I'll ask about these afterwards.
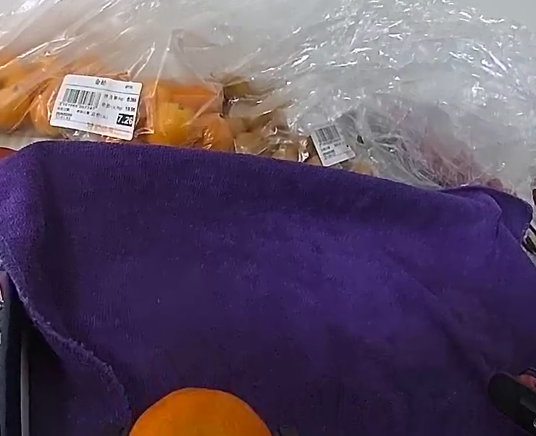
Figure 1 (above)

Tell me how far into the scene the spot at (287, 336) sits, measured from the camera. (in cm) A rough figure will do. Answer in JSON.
{"estimate_cm": 19}
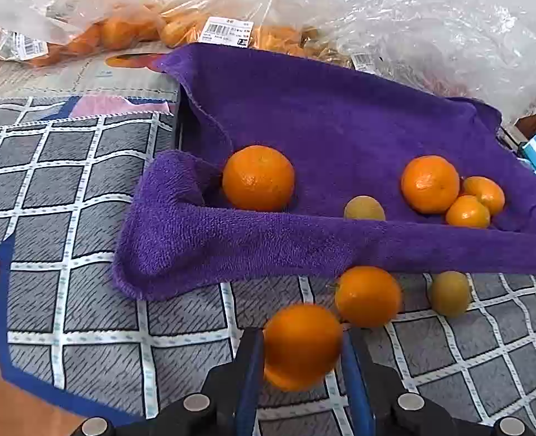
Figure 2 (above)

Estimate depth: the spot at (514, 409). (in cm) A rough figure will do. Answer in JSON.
{"estimate_cm": 14}
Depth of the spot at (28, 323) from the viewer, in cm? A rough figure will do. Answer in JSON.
{"estimate_cm": 12}
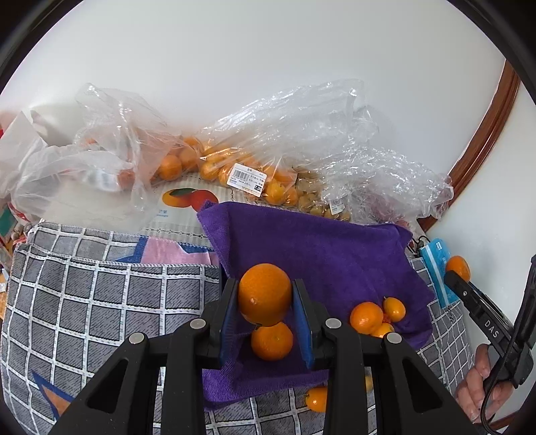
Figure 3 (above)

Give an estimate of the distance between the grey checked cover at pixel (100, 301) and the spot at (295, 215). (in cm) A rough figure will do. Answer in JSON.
{"estimate_cm": 26}
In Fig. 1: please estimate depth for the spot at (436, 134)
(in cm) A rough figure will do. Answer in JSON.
{"estimate_cm": 31}
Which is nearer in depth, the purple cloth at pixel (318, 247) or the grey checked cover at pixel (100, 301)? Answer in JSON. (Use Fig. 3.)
{"estimate": "grey checked cover"}
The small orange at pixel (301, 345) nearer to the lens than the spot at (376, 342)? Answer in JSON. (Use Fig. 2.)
{"estimate": true}
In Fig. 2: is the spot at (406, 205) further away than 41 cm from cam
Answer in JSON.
{"estimate": false}
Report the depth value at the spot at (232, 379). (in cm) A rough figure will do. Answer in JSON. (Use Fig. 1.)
{"estimate_cm": 16}
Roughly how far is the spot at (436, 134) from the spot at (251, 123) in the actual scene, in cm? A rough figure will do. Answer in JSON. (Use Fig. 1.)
{"estimate_cm": 14}
